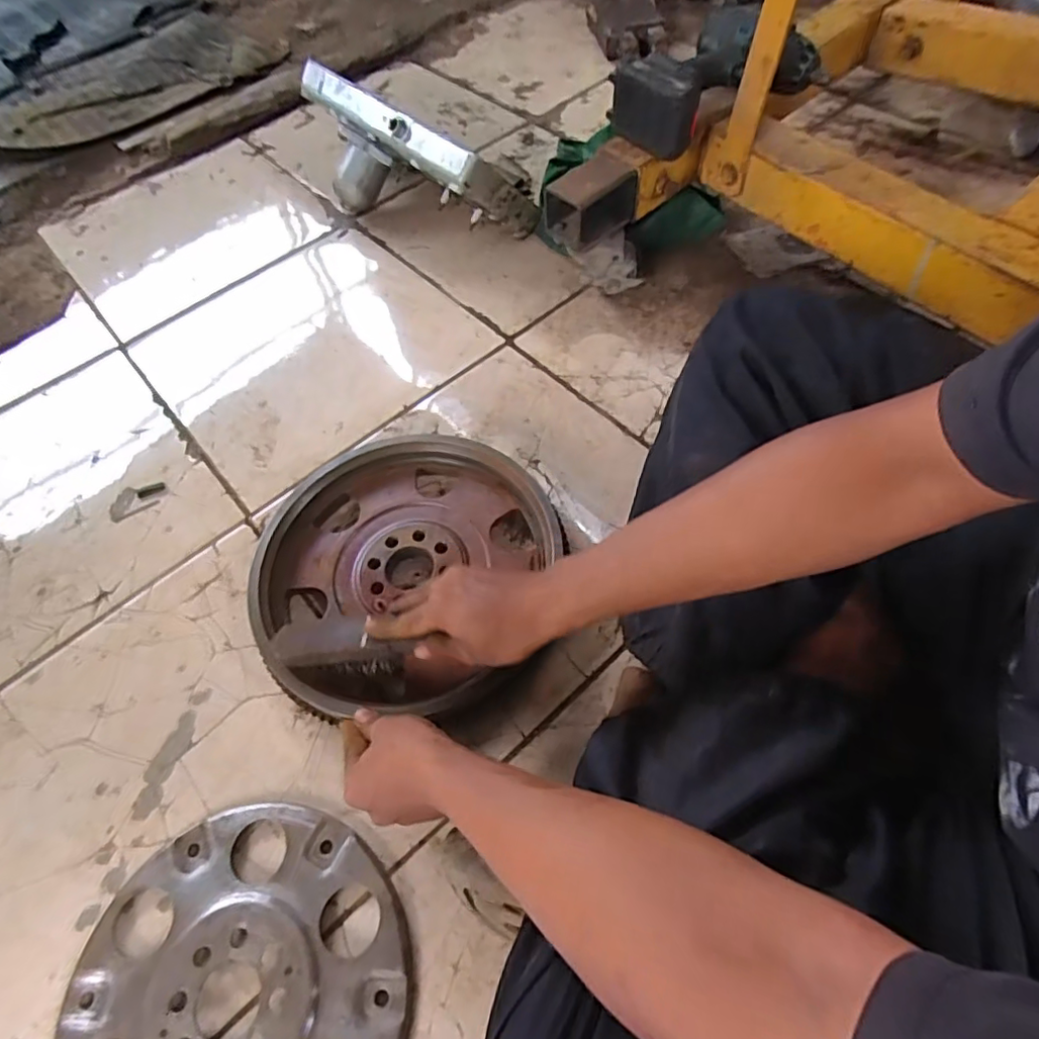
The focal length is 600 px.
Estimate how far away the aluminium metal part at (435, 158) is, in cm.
91.4
